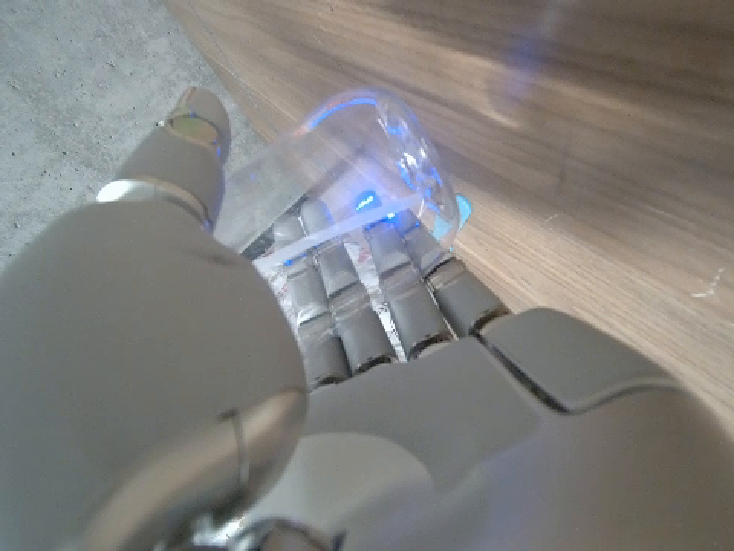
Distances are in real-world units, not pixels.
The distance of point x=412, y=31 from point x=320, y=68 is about 12.8 cm.
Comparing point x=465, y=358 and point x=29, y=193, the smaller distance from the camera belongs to point x=465, y=358.
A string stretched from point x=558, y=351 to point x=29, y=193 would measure 89.6 cm.
